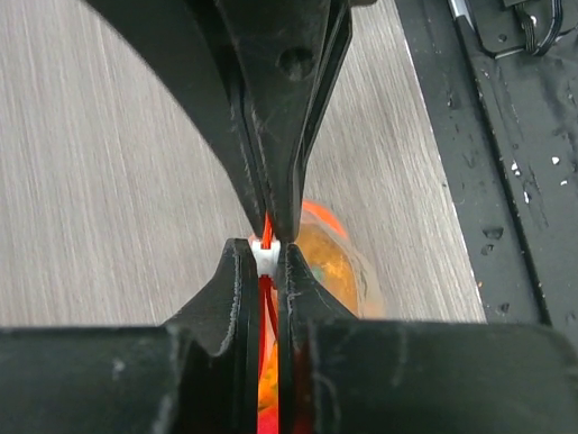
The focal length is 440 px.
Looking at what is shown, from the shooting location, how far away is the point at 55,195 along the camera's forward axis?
447mm

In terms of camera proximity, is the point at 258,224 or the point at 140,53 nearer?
the point at 140,53

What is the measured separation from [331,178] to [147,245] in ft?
0.608

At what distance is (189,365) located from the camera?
3.8 cm

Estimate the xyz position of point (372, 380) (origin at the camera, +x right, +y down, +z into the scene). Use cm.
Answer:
(0.6, 1.2, 3.3)

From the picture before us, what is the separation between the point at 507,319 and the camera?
348mm

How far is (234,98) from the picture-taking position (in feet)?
0.355

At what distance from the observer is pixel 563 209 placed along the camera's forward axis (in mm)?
332

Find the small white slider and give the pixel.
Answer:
(266, 255)

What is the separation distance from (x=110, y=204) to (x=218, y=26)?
375mm

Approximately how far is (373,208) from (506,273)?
11.5cm

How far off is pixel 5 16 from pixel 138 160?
251 mm

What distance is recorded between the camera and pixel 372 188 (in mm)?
368

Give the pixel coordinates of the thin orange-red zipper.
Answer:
(264, 303)

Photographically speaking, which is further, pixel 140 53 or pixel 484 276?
pixel 484 276

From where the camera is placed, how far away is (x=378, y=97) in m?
0.370

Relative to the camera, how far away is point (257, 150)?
0.122m

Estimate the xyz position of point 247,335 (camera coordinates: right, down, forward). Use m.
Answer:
(-0.008, 0.021, 0.081)

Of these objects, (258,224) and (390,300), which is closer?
(258,224)
